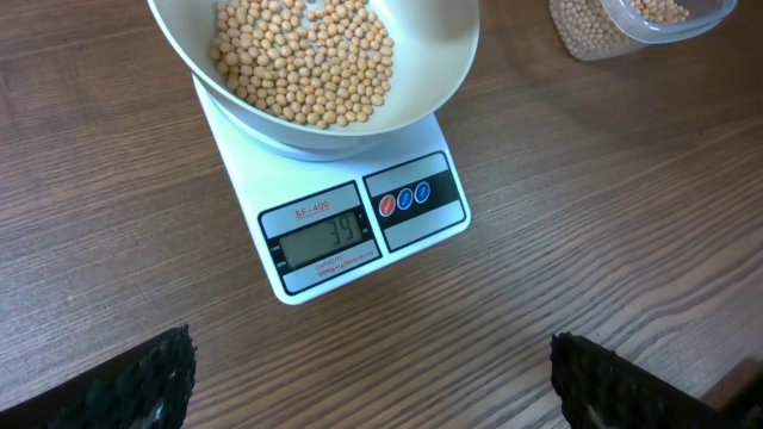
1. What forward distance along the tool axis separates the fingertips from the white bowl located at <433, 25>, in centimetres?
19.9 centimetres.
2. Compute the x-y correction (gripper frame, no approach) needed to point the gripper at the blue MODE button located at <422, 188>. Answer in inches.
1.1 inches to the right, 1.3 inches down.
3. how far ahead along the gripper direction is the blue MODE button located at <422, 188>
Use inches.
7.3 inches.
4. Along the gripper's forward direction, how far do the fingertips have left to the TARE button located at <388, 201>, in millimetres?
173 millimetres.
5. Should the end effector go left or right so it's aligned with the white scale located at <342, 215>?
Left.
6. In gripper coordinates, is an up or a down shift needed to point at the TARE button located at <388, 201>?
Down.
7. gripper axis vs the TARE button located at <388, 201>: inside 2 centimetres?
No.
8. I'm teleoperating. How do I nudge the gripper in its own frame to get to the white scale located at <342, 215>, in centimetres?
2.6 centimetres to the left, 4.0 centimetres down, 15.9 centimetres forward.
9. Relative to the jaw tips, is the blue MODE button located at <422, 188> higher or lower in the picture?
Higher.
